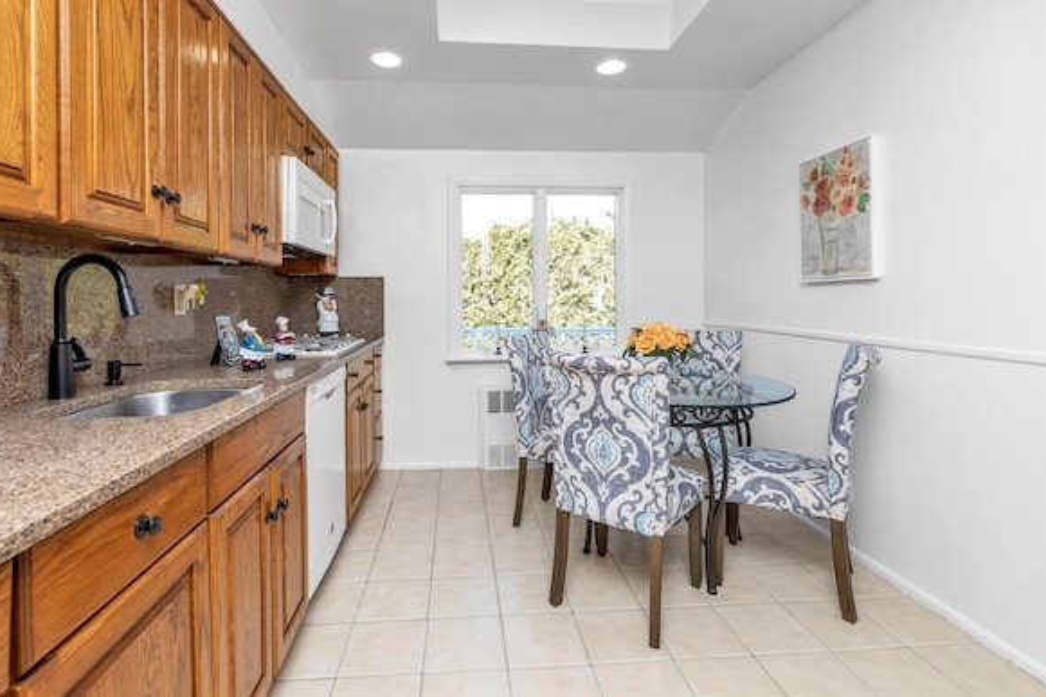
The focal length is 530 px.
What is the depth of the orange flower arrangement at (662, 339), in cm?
214.3
